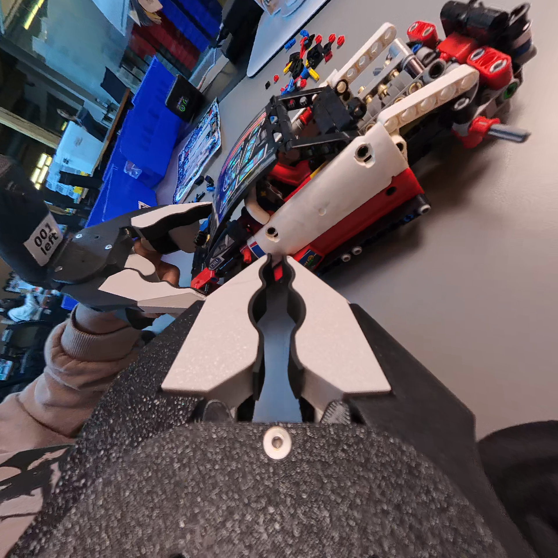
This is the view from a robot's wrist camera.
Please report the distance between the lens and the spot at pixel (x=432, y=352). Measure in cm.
11.8 cm
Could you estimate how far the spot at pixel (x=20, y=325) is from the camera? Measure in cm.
360.1 cm
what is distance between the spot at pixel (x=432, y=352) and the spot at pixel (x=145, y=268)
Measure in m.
0.249 m
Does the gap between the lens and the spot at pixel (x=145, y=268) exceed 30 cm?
no
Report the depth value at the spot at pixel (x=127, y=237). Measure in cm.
22.3 cm
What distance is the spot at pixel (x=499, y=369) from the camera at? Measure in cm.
10.1 cm
